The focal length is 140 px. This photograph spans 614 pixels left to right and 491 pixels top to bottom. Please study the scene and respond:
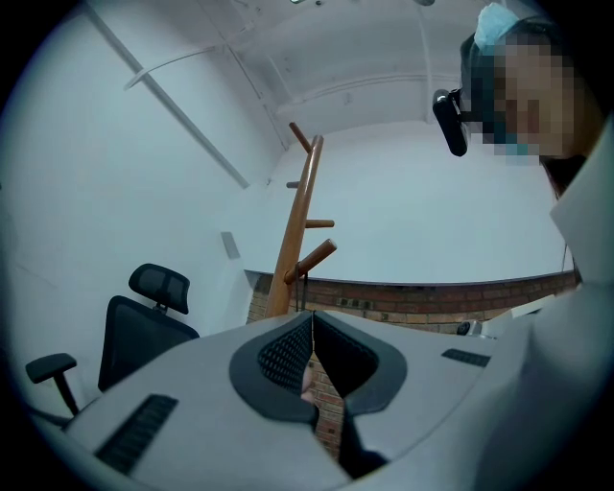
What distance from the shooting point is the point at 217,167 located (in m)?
0.965

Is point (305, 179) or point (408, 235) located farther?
point (408, 235)

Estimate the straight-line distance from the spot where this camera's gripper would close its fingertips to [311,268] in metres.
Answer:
0.086

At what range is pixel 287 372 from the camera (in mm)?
70

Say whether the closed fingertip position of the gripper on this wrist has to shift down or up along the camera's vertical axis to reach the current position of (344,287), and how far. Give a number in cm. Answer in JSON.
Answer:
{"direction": "down", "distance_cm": 20.9}

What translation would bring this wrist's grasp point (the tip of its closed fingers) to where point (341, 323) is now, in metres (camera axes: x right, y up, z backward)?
(0.013, 0.002, 0.025)

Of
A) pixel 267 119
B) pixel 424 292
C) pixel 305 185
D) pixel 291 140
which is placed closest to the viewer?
pixel 305 185

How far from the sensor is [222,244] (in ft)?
3.350

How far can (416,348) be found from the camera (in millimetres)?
50

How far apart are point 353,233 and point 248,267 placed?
0.793 m

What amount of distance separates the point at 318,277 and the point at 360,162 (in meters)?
1.011

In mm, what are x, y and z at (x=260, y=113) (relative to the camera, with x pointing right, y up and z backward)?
(-533, 1483, -1267)

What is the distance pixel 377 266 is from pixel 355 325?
0.729m

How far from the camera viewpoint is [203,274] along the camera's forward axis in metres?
0.862

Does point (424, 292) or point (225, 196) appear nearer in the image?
point (424, 292)

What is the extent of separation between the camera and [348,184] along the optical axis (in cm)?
104.1

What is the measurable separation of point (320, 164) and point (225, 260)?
121.1cm

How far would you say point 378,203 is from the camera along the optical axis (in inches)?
34.32

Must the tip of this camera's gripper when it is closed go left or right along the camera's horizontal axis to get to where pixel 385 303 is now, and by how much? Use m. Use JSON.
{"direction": "right", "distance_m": 0.425}

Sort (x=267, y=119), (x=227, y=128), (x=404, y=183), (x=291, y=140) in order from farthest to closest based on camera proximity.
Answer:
1. (x=291, y=140)
2. (x=267, y=119)
3. (x=227, y=128)
4. (x=404, y=183)

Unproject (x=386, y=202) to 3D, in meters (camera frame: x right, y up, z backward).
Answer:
(0.507, 0.267, -0.850)

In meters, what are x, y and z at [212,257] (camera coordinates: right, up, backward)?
(-0.689, -0.097, -0.939)

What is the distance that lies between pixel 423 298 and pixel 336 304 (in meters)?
0.501

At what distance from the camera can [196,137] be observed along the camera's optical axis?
2.499ft

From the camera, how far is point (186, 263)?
0.766 meters

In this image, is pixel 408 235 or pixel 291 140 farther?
pixel 291 140

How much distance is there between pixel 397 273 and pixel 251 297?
102.7 centimetres
